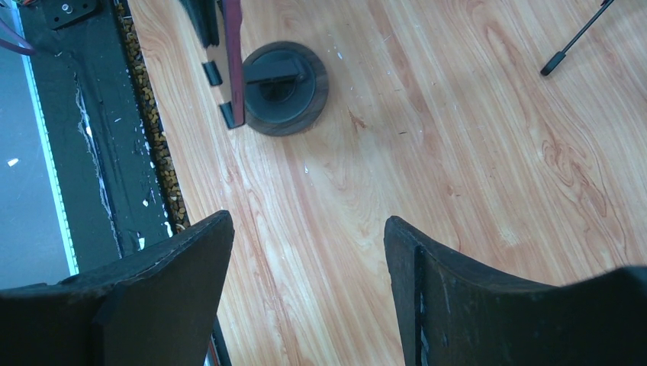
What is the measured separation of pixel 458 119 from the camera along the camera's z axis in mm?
318

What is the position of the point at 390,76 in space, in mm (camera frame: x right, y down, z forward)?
(71, -107, 333)

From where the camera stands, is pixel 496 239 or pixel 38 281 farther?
pixel 38 281

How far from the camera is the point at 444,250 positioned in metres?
0.098

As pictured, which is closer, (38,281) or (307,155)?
(307,155)

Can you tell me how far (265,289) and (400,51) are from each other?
0.278 m

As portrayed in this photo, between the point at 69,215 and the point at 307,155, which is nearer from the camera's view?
the point at 307,155

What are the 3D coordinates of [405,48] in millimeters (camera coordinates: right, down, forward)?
(87, -136, 334)

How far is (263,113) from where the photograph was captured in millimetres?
304

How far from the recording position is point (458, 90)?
32.1 centimetres

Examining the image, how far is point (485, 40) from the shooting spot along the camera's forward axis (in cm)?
32.2

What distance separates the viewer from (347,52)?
34.2 cm

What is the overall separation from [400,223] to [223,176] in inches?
10.29

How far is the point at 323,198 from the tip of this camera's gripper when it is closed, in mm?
180

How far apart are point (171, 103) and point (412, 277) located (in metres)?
0.352

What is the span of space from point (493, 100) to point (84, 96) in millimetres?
453

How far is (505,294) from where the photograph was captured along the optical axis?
0.172ft

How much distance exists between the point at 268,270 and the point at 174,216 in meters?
0.124

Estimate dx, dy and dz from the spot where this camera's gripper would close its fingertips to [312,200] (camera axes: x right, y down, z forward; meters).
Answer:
(-0.002, 0.001, 0.182)

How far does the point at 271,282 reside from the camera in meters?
0.329

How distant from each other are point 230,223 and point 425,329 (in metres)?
0.094

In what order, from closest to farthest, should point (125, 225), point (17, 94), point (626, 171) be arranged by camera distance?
1. point (626, 171)
2. point (125, 225)
3. point (17, 94)

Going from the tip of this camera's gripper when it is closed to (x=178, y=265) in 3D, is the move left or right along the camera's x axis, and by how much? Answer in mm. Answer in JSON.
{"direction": "left", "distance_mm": 35}

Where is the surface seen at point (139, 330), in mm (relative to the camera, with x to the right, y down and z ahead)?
(-41, 34, 74)

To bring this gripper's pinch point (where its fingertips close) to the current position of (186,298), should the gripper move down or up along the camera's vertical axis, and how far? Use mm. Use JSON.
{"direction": "down", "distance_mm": 18}

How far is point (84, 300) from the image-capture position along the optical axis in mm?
57

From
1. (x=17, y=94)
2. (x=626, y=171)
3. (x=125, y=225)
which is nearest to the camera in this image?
(x=626, y=171)
